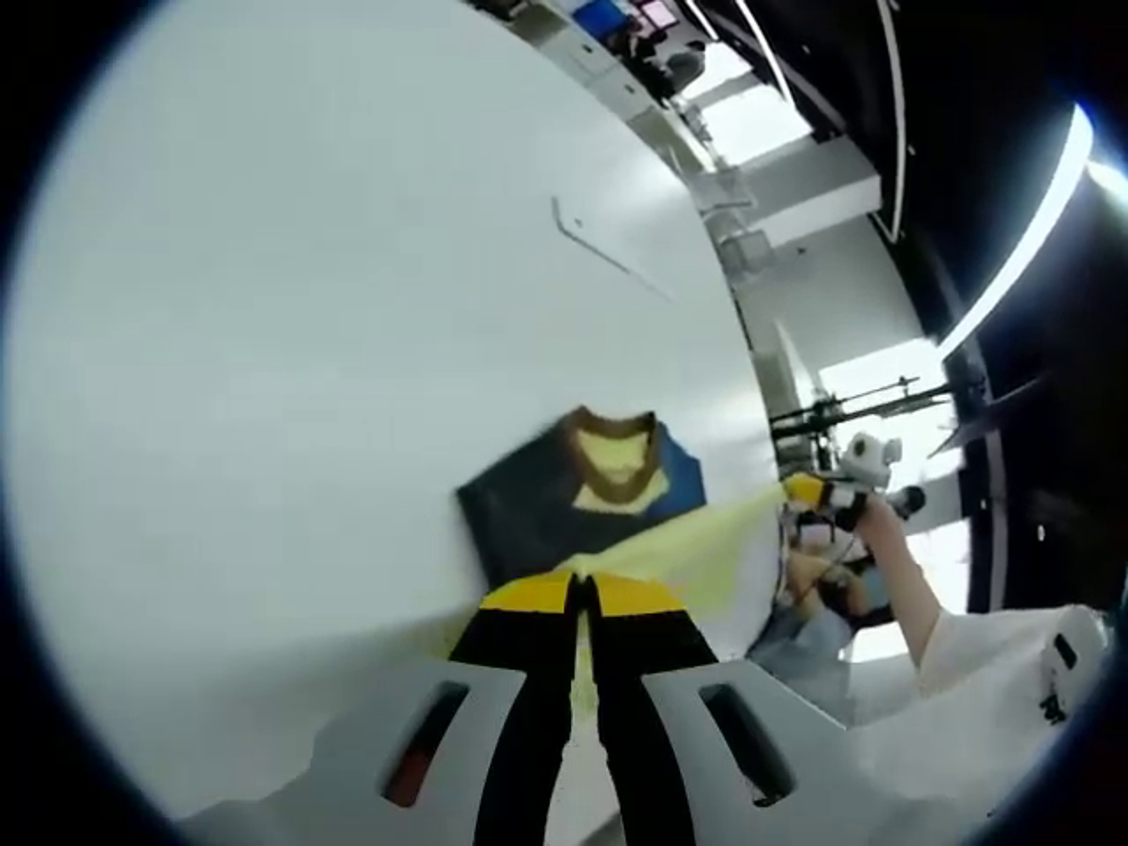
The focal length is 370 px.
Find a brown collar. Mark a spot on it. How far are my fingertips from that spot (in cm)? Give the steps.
Where the fingertips would meet: at (571, 558), depth ~ 12.4 cm
Brown collar: at (612, 492), depth ~ 28.7 cm
Ahead = object depth - fingertip depth = 28.7 - 12.4 = 16.3 cm
Right of the fingertips ~ 2.8 cm
Down from the fingertips ~ 1.0 cm
Total distance = sqrt(ahead**2 + right**2 + down**2) = sqrt(16.3**2 + 2.8**2 + 1.0**2) = 16.6 cm
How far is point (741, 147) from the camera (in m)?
4.650
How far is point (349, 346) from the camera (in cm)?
16.4
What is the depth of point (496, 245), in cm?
26.9
